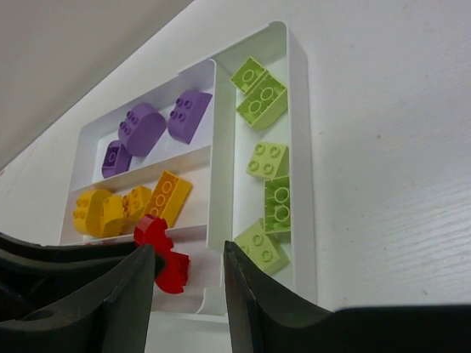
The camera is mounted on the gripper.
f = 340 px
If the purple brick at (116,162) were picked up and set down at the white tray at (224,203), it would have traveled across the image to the right.
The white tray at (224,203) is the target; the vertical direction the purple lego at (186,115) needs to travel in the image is down.
